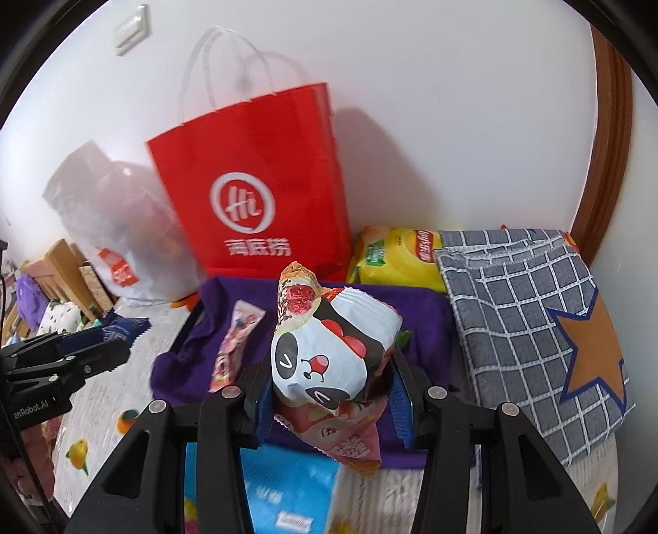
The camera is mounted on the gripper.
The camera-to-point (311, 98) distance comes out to 17.9 cm.
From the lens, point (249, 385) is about 8.1 cm away.
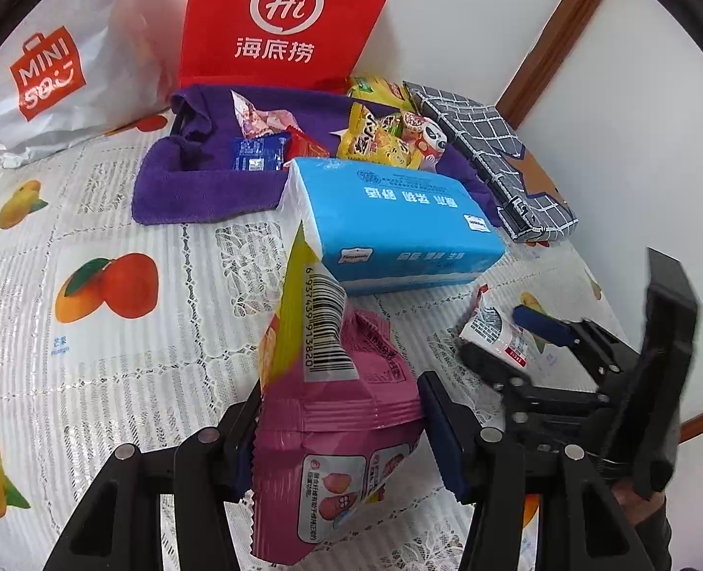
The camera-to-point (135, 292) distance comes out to 15.4 cm.
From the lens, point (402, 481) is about 14.0 cm away.
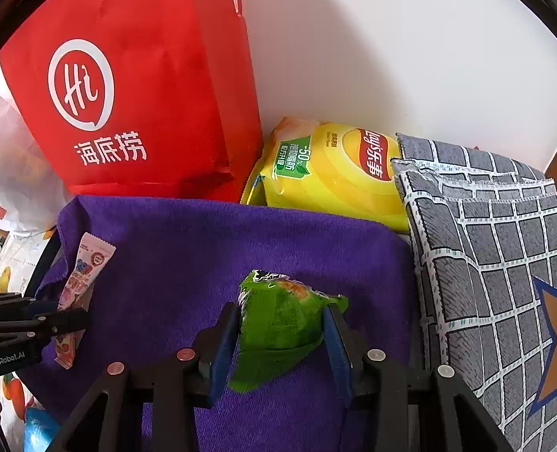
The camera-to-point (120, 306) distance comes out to 16.3 cm.
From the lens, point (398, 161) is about 16.6 cm away.
